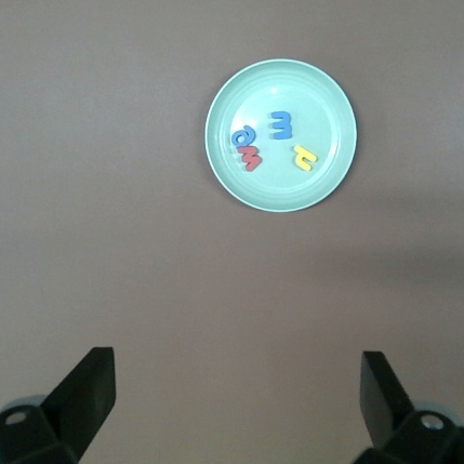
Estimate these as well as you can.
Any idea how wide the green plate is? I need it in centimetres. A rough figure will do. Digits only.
20
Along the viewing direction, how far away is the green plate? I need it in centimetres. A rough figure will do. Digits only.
57
